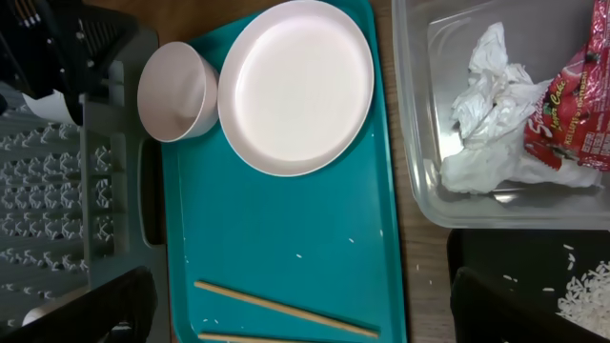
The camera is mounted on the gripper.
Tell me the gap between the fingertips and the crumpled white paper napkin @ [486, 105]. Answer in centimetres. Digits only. 19.3
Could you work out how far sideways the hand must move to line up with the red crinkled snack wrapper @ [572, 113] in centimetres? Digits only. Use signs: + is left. -18.1
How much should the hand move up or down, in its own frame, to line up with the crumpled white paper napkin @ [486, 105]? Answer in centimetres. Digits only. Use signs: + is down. -2.3
